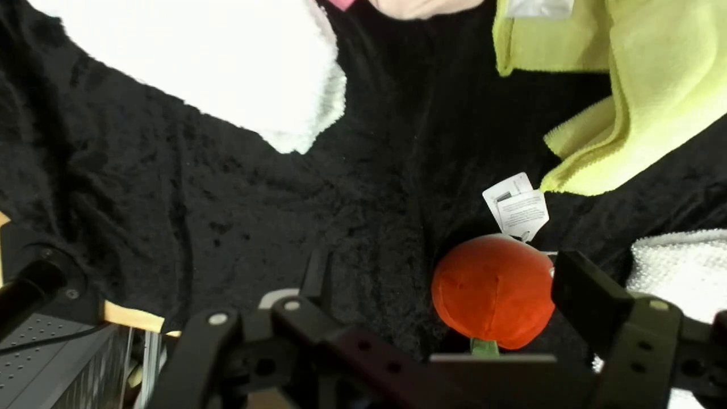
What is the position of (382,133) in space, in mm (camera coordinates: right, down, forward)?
(12, -50, 283)

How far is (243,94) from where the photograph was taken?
21.2cm

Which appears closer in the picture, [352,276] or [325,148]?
[325,148]

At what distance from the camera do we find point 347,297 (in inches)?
13.45

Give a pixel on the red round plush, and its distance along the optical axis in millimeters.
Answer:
(494, 289), 256 millimeters

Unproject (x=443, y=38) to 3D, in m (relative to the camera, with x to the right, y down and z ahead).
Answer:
(0.048, -0.104, 0.257)

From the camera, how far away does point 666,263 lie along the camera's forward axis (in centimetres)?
28.8

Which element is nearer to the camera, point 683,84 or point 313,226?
point 683,84

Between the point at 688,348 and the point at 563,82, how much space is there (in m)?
0.199

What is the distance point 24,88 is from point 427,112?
0.252 meters

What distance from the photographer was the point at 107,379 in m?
1.303

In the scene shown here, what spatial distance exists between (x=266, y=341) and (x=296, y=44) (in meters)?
0.143

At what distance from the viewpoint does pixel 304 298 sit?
0.388ft

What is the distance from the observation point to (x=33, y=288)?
11.93 inches

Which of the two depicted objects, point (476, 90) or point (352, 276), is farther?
point (352, 276)

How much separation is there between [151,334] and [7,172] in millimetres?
1204

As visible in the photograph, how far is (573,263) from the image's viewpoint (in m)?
0.146

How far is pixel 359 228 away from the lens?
1.031 ft
